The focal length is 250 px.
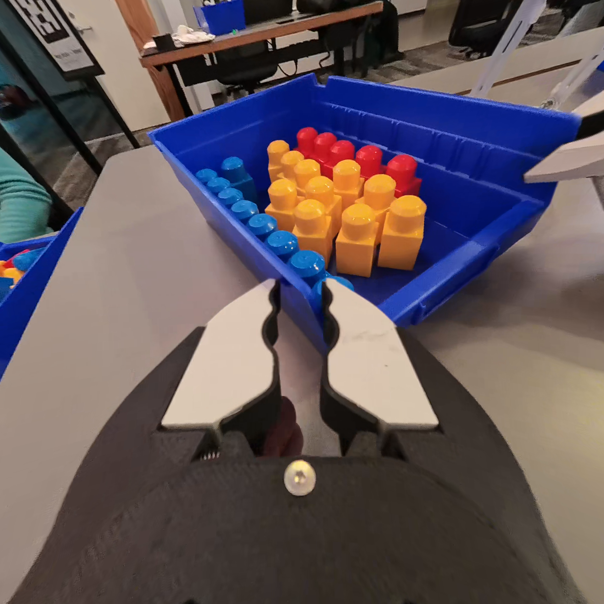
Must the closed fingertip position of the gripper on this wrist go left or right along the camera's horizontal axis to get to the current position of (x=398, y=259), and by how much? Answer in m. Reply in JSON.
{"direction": "right", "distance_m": 0.083}

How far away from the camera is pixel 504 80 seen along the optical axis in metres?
0.491

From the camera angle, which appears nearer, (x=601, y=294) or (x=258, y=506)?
(x=258, y=506)

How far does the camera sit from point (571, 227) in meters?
0.238

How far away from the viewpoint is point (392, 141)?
0.260m

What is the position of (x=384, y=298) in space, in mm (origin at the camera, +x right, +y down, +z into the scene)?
(69, -3, 212)

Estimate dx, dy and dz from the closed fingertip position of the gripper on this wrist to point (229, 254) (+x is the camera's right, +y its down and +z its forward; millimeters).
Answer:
(-80, -42, 140)

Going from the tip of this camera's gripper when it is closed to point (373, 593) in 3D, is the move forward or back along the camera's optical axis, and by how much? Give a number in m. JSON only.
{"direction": "back", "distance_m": 0.106}

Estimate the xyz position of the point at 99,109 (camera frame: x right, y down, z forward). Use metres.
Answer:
(-3.258, -3.096, 4.078)

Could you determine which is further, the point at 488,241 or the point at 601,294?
the point at 601,294

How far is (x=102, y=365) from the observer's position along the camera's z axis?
216 mm

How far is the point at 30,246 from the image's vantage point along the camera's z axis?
1.572ft

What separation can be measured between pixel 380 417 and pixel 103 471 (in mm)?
63

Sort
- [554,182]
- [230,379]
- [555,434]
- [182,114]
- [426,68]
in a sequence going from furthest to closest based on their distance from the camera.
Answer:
[426,68], [182,114], [554,182], [555,434], [230,379]

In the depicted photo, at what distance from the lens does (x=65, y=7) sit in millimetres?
2448

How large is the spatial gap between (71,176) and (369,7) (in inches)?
117.50

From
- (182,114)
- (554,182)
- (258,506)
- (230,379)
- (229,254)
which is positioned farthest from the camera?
(182,114)

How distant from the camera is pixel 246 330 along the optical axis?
0.091m

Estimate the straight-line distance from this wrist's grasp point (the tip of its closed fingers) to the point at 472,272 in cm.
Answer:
12.1

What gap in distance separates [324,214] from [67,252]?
0.347 metres

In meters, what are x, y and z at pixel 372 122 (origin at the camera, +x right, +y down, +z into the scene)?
(0.075, -0.191, 0.269)

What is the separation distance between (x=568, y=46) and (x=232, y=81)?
87.41 inches

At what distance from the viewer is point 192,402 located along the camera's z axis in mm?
67

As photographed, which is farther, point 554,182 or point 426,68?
point 426,68

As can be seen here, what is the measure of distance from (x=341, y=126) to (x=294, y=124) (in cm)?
6.2

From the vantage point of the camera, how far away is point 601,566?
0.373ft

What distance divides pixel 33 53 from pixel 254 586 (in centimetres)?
539.8
